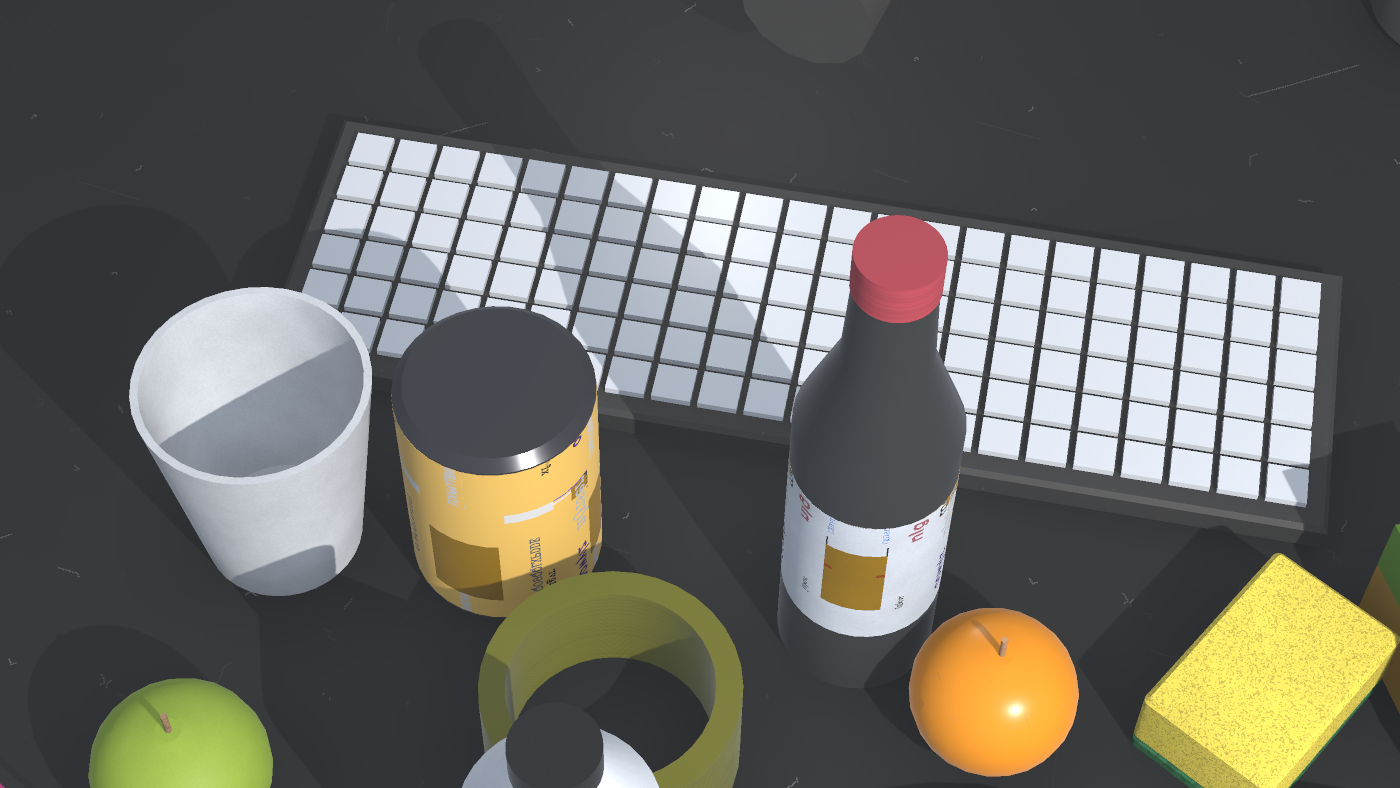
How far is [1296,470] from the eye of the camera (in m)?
1.008

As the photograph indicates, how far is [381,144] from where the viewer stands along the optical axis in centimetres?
109.8

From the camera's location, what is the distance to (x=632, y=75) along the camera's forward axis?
3.757 ft

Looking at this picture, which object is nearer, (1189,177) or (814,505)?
(814,505)

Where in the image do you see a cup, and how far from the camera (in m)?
[256,419], 0.996 m

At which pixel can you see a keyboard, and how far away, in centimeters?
(764, 301), 105.6 centimeters

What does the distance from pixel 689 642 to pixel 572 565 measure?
0.196 feet

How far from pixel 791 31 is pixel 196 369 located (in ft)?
0.969

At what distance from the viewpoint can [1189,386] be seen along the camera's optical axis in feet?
3.380

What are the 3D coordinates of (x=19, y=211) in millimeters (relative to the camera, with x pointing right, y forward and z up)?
(-294, 1096, 79)

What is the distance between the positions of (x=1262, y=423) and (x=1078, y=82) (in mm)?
205

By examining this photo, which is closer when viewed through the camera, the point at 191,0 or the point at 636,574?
the point at 636,574

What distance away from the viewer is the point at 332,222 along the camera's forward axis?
107.3 cm

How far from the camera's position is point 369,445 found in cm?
102.9

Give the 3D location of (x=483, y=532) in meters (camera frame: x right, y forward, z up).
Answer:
(-0.079, 0.928, -0.051)

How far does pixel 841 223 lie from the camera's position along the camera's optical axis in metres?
1.076

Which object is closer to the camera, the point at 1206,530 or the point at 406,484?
the point at 406,484

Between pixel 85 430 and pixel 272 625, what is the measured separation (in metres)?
0.124

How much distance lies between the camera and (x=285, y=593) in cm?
98.7
